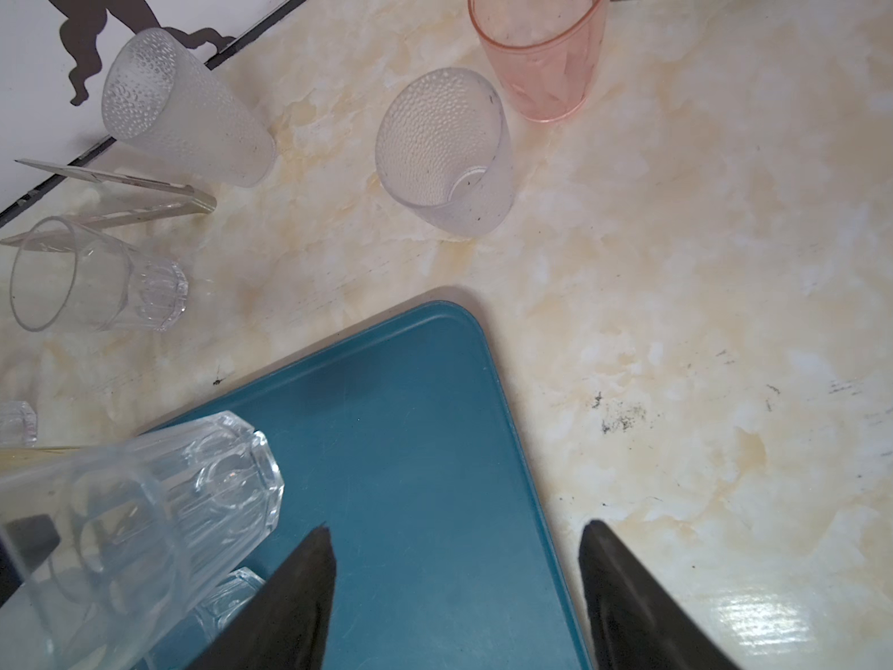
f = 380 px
To measure how far the frosted tumbler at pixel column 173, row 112 is from the gripper, holding the tape's zero end at the frosted tumbler, which way would the tape run as seen from the camera, left or right? Answer: Right
If the gripper slid straight sideways into the frosted tumbler, which side of the frosted tumbler, as the camera sees it, would not take the hit, left or right? Answer: Left
